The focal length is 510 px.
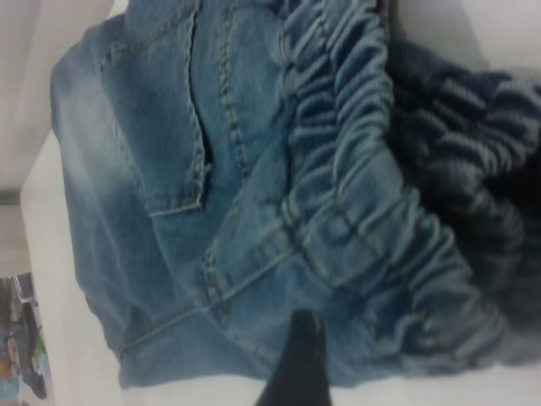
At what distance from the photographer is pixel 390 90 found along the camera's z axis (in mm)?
134

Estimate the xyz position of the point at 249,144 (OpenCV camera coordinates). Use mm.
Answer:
(-7, -27, 220)

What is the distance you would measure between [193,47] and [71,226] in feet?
0.889

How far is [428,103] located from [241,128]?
0.299ft

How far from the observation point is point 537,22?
13.9 cm

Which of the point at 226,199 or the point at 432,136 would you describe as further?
the point at 226,199

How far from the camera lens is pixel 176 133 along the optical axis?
28.1cm

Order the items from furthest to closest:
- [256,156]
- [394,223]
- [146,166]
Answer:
[146,166]
[256,156]
[394,223]

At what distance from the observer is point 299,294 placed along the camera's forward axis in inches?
6.18

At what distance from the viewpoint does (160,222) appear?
28.2cm

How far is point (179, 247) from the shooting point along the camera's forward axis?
0.261 meters

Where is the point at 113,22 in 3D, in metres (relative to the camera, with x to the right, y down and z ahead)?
(-0.109, -0.133, 0.372)

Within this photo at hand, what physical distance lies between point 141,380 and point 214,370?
0.098 meters

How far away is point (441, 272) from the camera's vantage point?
0.387ft

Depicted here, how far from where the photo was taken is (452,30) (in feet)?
0.523

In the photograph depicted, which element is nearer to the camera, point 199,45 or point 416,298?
point 416,298

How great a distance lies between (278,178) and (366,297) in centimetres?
4.7

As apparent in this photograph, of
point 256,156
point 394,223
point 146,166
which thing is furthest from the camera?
point 146,166

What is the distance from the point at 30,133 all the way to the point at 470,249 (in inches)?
30.38

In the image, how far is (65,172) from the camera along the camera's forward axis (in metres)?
0.457

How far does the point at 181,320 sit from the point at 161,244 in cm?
5.4

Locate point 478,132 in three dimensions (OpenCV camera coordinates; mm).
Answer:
(55, -20, 135)

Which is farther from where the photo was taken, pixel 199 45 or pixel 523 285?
pixel 199 45
